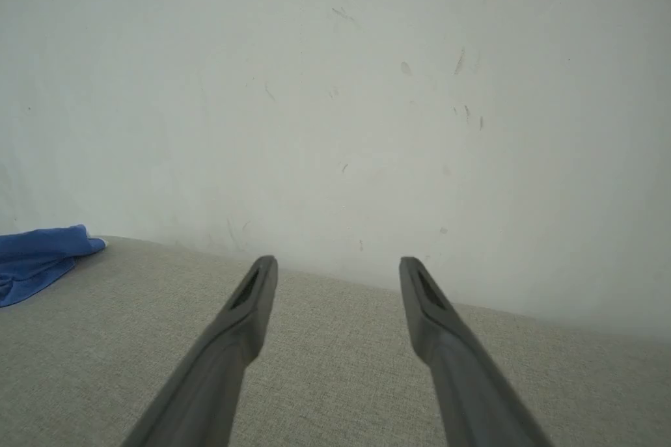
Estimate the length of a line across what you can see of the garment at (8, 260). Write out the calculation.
Actual size ≈ 8.1 cm
Edge pixels: (3, 236), (19, 302)
Size in pixels = √((19 − 3)² + (302 − 236)²) = 68 px
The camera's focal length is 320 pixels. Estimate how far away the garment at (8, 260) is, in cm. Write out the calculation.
Distance from the camera = focal length × actual size ÷ size in pixels = 320 × 8.1 ÷ 68 = 38.1 cm
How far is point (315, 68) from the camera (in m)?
0.425
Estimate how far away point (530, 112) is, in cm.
35.9
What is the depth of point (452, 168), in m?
0.419
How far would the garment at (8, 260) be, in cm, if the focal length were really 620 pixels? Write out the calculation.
Distance from the camera = focal length × actual size ÷ size in pixels = 620 × 8.1 ÷ 68 = 73.9 cm
